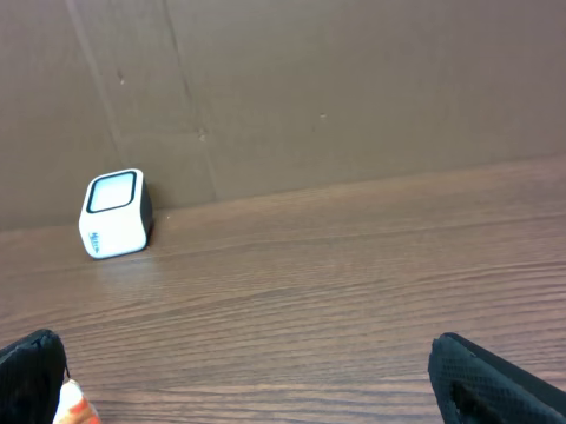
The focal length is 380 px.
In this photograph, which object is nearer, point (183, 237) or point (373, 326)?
point (373, 326)

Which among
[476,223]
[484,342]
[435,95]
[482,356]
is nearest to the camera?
[482,356]

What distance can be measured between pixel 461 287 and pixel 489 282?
2.8cm

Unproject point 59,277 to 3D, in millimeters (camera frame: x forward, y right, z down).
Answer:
(506, -311, 91)

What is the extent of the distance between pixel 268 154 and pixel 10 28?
17.22 inches

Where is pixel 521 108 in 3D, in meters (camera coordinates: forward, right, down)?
(0.570, 0.337, -0.147)

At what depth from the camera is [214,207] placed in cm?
63.2

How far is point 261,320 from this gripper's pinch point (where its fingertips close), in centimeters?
28.8

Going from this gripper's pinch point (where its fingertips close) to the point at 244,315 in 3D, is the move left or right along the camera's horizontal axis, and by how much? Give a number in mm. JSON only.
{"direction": "left", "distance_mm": 31}

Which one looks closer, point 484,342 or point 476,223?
point 484,342

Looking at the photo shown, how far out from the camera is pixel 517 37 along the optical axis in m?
0.53

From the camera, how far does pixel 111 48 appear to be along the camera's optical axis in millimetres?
549

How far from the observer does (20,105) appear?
0.59 m

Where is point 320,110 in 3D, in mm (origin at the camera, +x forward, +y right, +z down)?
(580, 54, -153)

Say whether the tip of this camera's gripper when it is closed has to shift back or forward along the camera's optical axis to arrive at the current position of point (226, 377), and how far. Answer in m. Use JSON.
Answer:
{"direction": "forward", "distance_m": 0.222}

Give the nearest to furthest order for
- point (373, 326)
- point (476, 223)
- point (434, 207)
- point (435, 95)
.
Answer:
point (373, 326) → point (476, 223) → point (434, 207) → point (435, 95)

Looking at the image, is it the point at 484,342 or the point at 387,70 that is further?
the point at 387,70

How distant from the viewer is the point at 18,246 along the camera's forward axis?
2.046 feet

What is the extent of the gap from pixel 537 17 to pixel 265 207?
1.438ft

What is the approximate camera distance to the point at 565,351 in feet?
0.98

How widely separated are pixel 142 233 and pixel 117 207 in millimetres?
51

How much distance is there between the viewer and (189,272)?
468 millimetres

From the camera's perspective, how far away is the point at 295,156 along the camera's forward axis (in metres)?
0.61

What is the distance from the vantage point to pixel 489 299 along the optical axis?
0.36 meters

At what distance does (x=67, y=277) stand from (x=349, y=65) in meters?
0.49

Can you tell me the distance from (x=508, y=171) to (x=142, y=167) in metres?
0.57

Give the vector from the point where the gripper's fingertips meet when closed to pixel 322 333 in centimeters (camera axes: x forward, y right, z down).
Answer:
(25.2, 4.3, 7.5)
